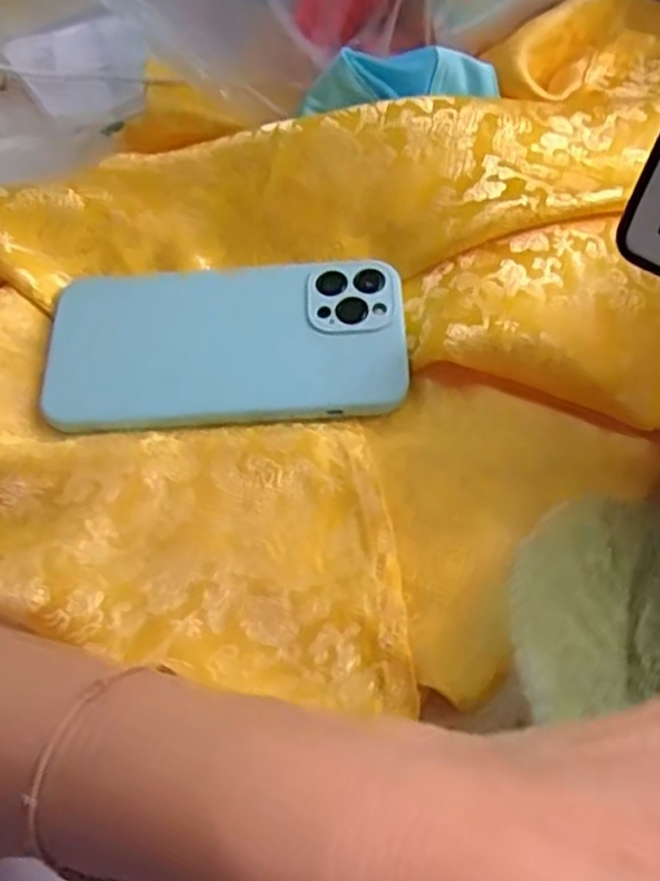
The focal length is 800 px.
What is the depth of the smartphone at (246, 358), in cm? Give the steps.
Opposite edges: (44, 360), (406, 335)
Actual size parallel to the image plane ~ 16.8 cm
Size in pixels = sqrt((406 - 44)**2 + (360 - 335)**2) = 363 px
Distance = focal length * actual size / size in pixels = 800 * 16.8 / 363 = 37.0 cm
